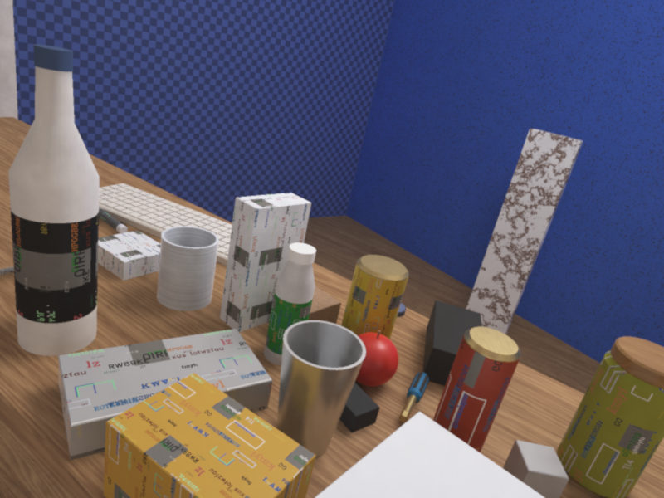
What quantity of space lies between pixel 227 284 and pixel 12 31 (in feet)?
3.858

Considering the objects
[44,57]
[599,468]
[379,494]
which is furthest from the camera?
[599,468]

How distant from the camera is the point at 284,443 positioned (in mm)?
355

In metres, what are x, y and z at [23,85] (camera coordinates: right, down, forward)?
(-1.564, -0.827, 2.414)

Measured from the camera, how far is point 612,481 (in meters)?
0.459

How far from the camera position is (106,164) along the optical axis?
3.703 feet

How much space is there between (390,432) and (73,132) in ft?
1.407

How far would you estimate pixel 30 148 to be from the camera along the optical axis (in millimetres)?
428

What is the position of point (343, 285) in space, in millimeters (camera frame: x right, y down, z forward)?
(19, 61, 789)

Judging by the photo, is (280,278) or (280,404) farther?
(280,278)

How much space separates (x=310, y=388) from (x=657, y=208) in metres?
2.631

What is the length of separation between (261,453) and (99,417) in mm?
148

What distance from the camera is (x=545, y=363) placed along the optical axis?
256.8 cm

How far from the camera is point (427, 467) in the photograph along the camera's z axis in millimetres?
361

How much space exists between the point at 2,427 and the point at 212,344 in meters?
1.431

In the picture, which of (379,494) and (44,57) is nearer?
(379,494)

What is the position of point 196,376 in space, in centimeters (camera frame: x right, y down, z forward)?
(-11.5, 10.8, 40.3)

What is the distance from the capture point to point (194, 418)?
0.360 meters

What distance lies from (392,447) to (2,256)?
0.598 meters

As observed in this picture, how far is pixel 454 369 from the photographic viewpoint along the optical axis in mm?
453

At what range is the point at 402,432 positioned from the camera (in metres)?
0.391

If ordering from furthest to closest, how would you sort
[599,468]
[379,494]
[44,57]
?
[599,468] → [44,57] → [379,494]
